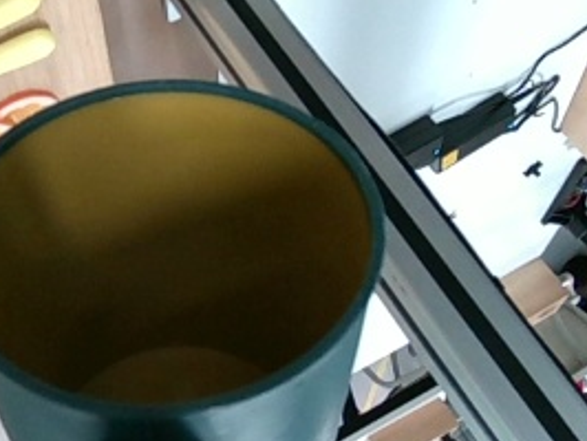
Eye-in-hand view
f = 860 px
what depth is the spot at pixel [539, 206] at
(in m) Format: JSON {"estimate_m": 1.470}
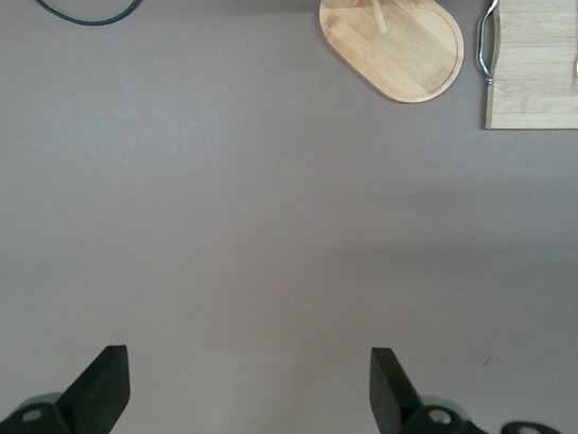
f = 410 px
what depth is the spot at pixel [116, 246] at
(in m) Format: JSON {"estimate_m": 0.622}
